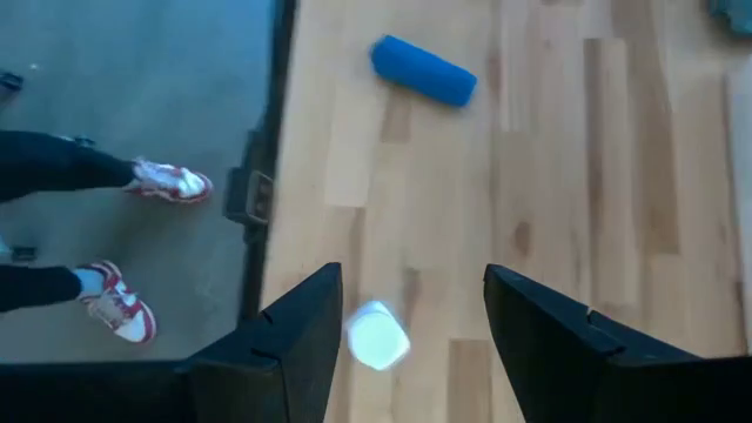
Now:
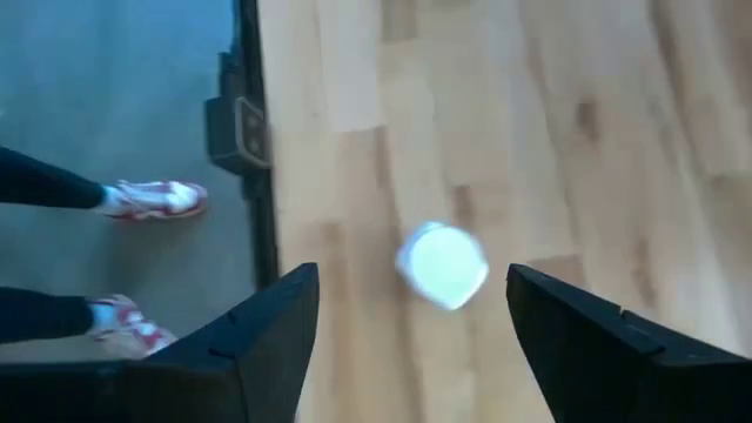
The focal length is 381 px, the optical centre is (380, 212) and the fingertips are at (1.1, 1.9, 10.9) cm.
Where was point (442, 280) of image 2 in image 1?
[372, 350]
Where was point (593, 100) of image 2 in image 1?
[531, 222]
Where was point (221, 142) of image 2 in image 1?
[236, 204]
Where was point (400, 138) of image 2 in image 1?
[375, 219]
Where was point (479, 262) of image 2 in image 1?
[402, 342]
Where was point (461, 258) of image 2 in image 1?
[389, 337]
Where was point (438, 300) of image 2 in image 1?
[366, 364]
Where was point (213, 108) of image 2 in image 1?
[235, 176]
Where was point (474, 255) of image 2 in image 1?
[399, 336]
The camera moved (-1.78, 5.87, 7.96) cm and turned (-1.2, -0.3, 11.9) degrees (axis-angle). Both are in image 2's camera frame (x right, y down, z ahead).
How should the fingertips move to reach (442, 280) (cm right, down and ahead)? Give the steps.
Match in image 1: (372, 350)
Lens distortion: small
With the camera's turn undone = (372, 350) rotated by (1.2, 0.3, -11.9) degrees = (402, 340)
Disparity in y = 340 - 280 = 60 px
Pixels from centre = 340 - 212 = 128 px
Depth = (focal length · move down - pixels from centre · move ahead) / disparity = (381 · 5.87 - 128 · 7.96) / 60 = (2236.47 - 1018.88) / 60 = 1217.59 / 60 = 20.3 cm
Right of the camera = (x - centre x) · depth / focal length = (442 - 380) · 20.3 / 381 = 3.3 cm
Down from the camera = (y - centre y) · depth / focal length = (280 - 212) · 20.3 / 381 = 3.6 cm
From the fingertips = (right, down, depth) - fingertips = (3.3, 3.6, 20.3) - (1.1, 1.9, 10.9) = (2.2, 1.7, 9.4) cm
Between the fingers? no
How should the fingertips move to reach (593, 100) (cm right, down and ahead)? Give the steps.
Match in image 1: (531, 222)
Lens distortion: small
With the camera's turn undone = (531, 222) rotated by (1.2, 0.3, -11.9) degrees = (531, 182)
Disparity in y = 182 - 100 = 82 px
Pixels from centre = 182 - 212 = -30 px
Depth = (focal length · move down - pixels from centre · move ahead) / disparity = (381 · 5.87 - (-30) · 7.96) / 82 = (2236.47 - (-238.8)) / 82 = 2475.27 / 82 = 30.2 cm
Right of the camera ≈ 17.1 cm
Down from the camera ≈ -9.0 cm
From the fingertips = (right, down, depth) - fingertips = (17.1, -9.0, 30.2) - (1.1, 1.9, 10.9) = (16.0, -10.9, 19.3) cm
Between the fingers? no
